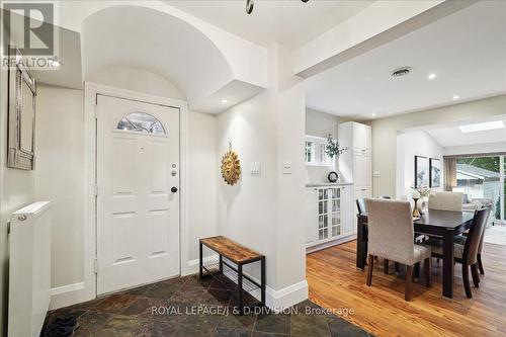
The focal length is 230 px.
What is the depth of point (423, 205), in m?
3.008
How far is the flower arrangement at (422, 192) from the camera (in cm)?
313.5
